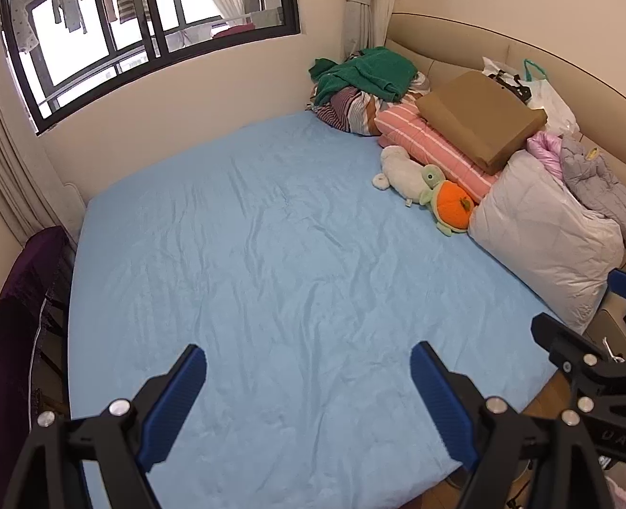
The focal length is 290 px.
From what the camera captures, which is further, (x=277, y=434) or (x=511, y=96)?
(x=511, y=96)

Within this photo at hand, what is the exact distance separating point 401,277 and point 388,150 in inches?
21.25

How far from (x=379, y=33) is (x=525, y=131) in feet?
4.026

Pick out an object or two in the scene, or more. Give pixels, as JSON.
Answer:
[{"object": "purple cloth", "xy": [16, 336]}]

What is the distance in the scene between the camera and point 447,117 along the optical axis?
0.876 m

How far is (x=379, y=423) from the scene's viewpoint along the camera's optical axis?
545mm

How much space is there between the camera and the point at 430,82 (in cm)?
129.9

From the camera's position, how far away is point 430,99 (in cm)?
94.5

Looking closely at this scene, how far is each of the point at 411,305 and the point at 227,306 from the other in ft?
1.643

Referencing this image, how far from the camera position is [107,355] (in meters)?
0.673

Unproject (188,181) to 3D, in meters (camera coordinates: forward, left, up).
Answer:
(1.206, 0.562, 0.338)

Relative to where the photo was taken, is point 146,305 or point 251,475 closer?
point 251,475

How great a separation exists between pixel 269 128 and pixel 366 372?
1.343 metres

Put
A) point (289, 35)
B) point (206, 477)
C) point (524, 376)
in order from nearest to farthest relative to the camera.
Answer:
point (206, 477), point (524, 376), point (289, 35)

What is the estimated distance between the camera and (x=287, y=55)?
137.0 cm

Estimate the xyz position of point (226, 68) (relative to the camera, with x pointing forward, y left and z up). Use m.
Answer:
(1.286, 0.458, 1.007)

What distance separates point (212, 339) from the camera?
703 millimetres

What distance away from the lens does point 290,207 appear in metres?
1.015
